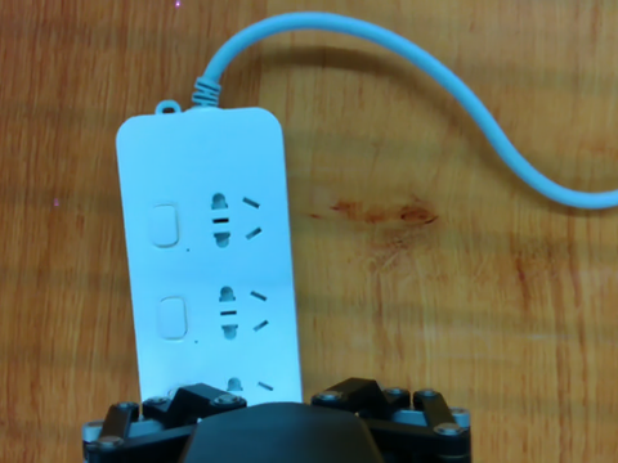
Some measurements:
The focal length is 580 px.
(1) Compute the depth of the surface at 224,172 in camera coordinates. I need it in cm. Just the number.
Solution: 25.8
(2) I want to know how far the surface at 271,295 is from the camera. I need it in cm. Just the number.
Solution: 26.2
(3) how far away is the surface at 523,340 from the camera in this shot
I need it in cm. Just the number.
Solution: 29.6
